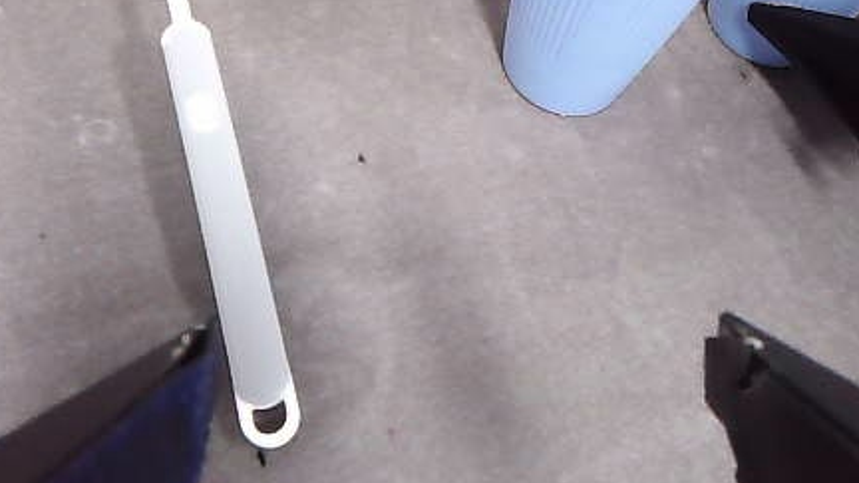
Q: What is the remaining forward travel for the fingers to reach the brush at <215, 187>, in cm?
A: Around 17.6 centimetres.
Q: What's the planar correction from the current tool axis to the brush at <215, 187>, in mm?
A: Left by 87 millimetres, then down by 45 millimetres.
